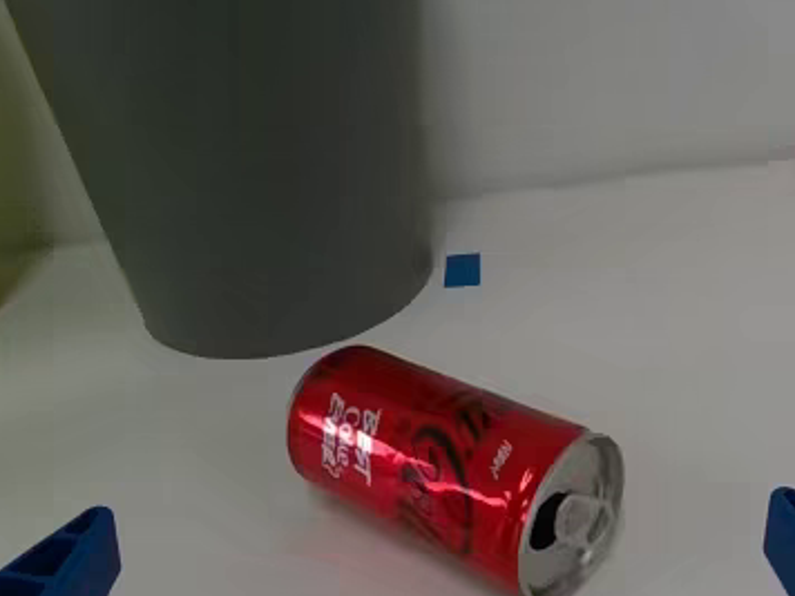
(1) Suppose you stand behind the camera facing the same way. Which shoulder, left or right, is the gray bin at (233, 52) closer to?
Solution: left
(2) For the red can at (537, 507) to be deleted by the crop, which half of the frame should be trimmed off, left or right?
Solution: right
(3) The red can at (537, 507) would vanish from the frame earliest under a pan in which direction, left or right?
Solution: left
